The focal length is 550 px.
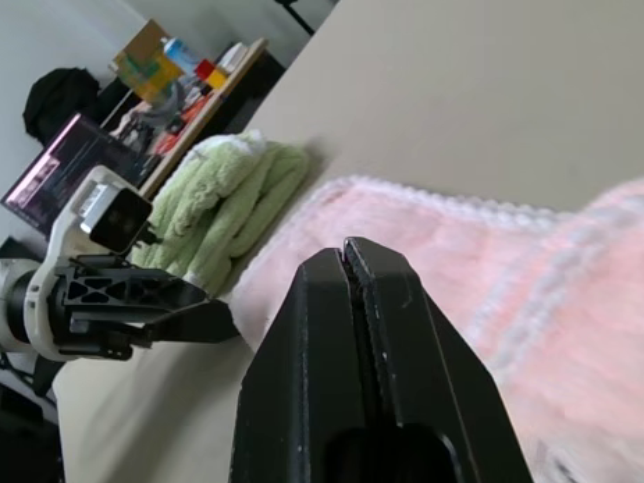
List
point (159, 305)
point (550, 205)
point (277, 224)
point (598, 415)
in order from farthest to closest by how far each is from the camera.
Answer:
point (277, 224), point (159, 305), point (550, 205), point (598, 415)

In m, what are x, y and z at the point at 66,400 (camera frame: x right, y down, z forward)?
(-0.242, 0.150, 0.510)

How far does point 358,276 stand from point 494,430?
28 mm

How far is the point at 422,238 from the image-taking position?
0.25 m

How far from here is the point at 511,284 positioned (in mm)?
193

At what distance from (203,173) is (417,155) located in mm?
177

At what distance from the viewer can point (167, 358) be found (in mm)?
396

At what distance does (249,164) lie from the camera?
1.301 ft

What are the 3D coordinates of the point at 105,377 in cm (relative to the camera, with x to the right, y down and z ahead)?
(-18.7, 11.8, 47.0)

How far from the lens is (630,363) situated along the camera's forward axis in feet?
0.47

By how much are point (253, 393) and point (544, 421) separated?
0.11 m

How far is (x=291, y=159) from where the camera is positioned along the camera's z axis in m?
0.41

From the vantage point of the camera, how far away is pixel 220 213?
1.317 feet

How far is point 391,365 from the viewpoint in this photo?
0.211 feet

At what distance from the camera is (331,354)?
0.07 m

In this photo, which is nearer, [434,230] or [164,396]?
[434,230]

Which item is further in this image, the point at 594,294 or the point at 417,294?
the point at 594,294

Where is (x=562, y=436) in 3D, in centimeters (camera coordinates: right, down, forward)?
(6.1, 4.9, 14.3)

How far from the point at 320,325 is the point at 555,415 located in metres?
0.11

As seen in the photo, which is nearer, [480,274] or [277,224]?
[480,274]

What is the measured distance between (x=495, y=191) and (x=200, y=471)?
0.20 metres

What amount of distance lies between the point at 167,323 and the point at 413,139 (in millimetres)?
174

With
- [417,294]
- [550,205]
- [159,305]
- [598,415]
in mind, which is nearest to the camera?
[417,294]
